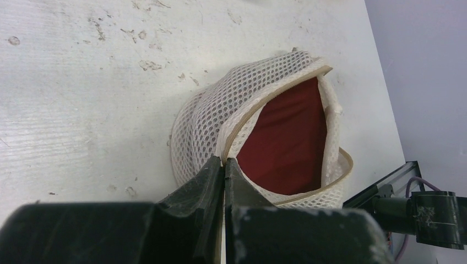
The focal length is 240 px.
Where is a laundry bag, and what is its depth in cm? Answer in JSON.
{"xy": [281, 155], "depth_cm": 21.6}
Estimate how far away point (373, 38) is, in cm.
63.6
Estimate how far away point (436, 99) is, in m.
0.592
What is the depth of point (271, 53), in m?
0.357
